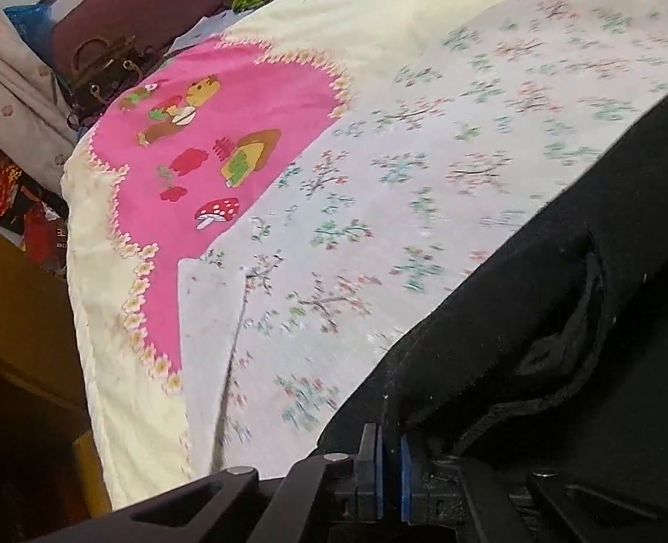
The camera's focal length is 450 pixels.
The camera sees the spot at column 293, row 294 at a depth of 35.5 centimeters.
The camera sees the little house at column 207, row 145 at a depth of 54.4 centimeters.
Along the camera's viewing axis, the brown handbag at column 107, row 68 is 132.9 centimeters out.
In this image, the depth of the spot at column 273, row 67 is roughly 55.6 centimeters.
